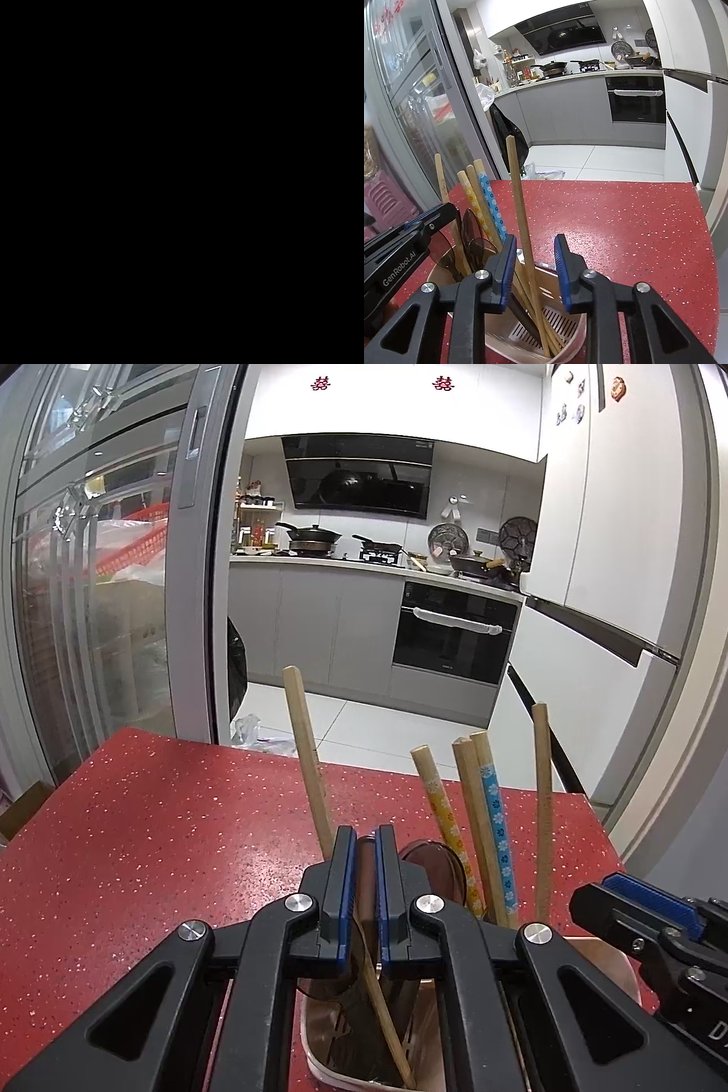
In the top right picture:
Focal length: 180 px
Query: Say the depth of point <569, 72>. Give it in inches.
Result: 69.3 in.
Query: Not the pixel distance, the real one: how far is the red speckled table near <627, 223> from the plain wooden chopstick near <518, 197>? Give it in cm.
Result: 25.0 cm.
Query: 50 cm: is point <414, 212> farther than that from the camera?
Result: Yes.
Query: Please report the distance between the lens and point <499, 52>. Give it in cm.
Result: 183.1 cm.
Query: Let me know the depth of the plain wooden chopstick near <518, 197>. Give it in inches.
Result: 5.5 in.
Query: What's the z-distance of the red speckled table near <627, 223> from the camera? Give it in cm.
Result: 30.8 cm.
